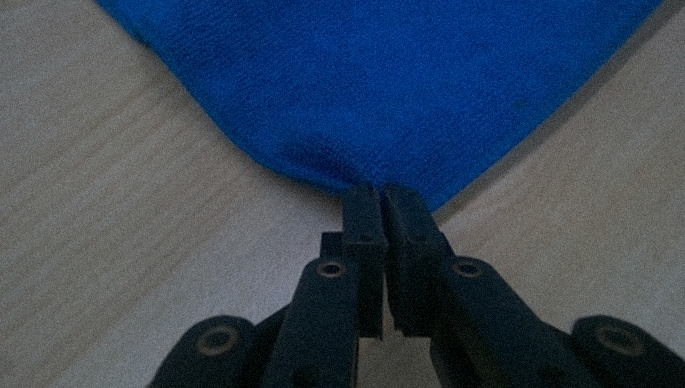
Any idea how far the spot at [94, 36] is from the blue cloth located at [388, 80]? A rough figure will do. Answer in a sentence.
They're about 0.15 m apart.
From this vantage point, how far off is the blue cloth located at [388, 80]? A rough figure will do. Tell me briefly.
0.14 m or so.
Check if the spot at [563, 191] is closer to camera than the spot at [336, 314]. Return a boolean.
False
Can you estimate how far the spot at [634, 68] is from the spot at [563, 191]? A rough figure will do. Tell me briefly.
Around 0.07 m.
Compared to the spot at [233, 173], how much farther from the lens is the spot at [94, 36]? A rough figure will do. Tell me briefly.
About 0.03 m further away.
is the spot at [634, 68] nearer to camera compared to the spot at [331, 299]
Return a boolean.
False
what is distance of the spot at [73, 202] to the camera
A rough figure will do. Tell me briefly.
Approximately 0.14 m.
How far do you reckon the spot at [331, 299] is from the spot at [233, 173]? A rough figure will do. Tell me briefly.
Roughly 0.09 m in a straight line.
